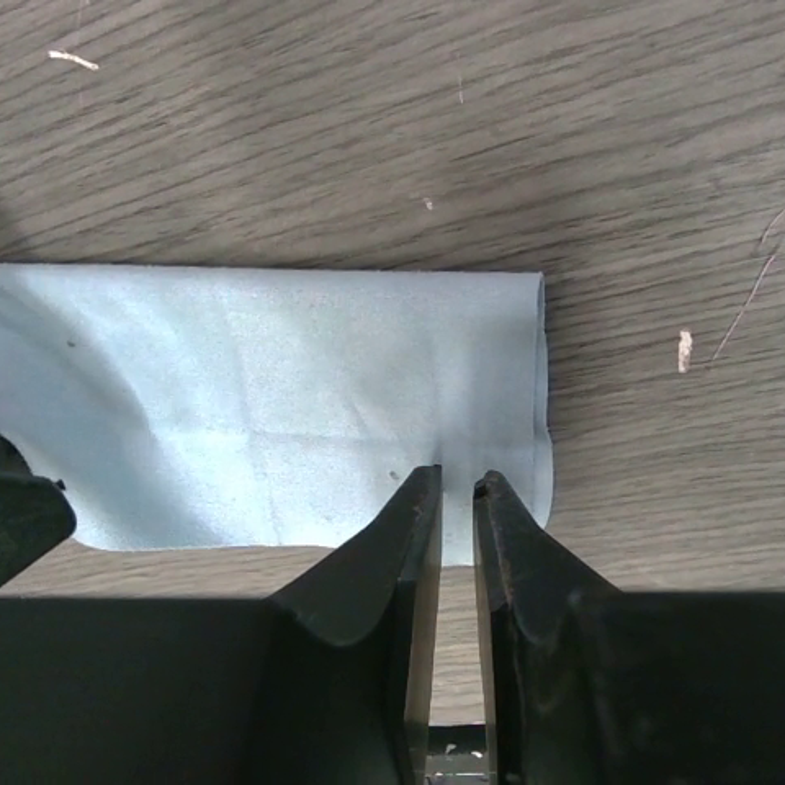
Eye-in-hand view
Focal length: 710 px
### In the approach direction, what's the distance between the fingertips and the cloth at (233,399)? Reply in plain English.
The approach-axis offset between the TCP and the cloth at (233,399) is 1.5cm.

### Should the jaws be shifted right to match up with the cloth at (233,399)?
no

